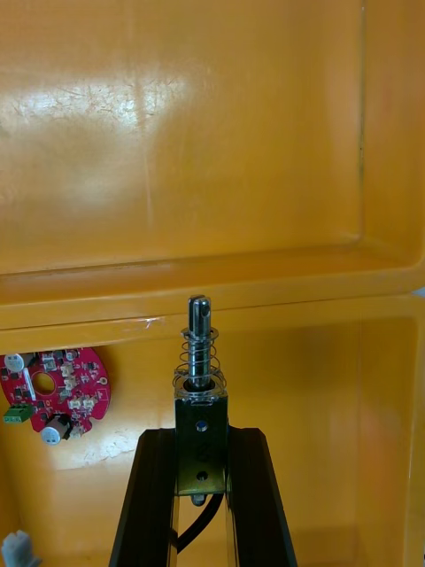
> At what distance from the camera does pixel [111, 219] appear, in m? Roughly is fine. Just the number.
0.25
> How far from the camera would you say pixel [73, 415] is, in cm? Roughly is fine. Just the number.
27
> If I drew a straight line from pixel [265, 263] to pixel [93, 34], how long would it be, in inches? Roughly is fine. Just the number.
7
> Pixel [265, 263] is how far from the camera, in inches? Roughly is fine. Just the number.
9
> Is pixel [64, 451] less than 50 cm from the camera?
Yes
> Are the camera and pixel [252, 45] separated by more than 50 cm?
No
